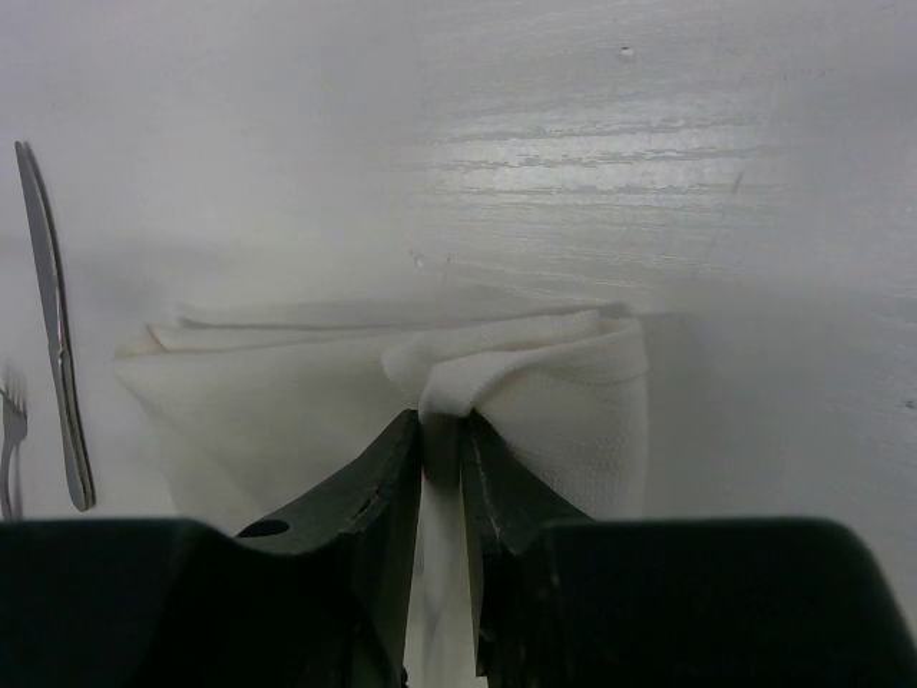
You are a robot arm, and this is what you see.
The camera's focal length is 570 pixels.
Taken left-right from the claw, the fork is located 234 millimetres left.
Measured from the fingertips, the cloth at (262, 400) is 68 millimetres away.
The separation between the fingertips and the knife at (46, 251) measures 209 millimetres.
